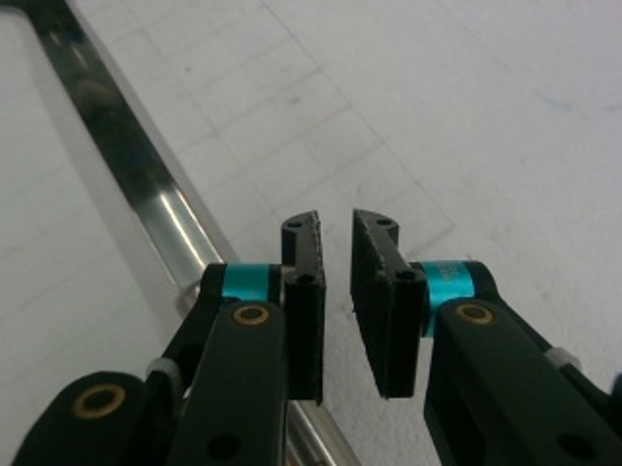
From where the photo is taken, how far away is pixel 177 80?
0.16 metres

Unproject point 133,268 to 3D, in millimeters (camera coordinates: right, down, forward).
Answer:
(-60, 12, 140)

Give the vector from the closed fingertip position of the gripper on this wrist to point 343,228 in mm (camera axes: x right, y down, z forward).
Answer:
(7, -8, 33)

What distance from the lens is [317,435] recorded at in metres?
0.12

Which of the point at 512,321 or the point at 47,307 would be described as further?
the point at 47,307

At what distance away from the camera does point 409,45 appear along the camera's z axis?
16.9cm

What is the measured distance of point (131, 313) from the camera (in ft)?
0.45

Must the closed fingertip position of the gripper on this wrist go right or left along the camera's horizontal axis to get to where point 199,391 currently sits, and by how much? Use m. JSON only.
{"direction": "left", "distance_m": 0.018}

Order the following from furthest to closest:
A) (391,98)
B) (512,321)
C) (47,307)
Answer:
(391,98)
(47,307)
(512,321)

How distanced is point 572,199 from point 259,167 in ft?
0.36

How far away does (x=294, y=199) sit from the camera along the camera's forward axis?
0.15 m

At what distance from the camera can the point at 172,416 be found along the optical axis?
0.200 ft

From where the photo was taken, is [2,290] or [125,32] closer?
[2,290]

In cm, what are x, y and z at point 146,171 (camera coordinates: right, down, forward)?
(-6.0, -2.2, 15.0)

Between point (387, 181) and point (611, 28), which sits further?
point (611, 28)

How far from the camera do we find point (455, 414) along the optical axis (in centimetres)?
6.7

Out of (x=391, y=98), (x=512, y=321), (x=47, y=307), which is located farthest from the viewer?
(x=391, y=98)

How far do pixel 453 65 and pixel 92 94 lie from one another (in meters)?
0.14

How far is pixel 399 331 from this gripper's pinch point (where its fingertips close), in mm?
40

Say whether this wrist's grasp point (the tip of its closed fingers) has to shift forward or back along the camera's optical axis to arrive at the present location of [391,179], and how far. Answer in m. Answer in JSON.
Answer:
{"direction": "forward", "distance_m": 0.039}

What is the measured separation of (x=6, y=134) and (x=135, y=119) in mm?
49

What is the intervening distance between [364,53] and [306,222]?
0.10m

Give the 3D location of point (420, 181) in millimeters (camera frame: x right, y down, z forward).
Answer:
(39, -18, 152)

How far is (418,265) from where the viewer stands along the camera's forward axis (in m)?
0.08

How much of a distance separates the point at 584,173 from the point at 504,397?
0.13m

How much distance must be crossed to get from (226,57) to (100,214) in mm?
78

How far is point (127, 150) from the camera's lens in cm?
15.3
